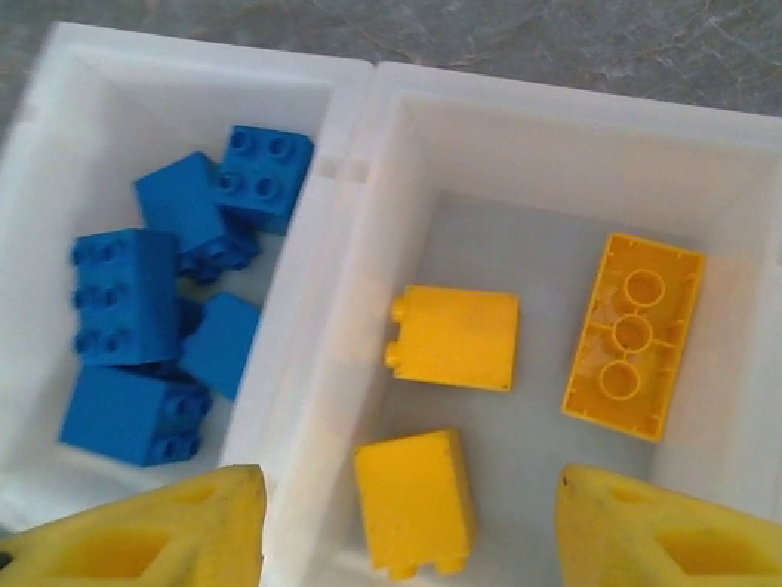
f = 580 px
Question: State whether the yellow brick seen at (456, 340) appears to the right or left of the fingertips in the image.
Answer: right

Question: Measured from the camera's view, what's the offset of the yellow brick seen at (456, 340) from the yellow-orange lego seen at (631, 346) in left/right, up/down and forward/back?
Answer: 5.7 cm left; 0.2 cm up; 0.3 cm forward

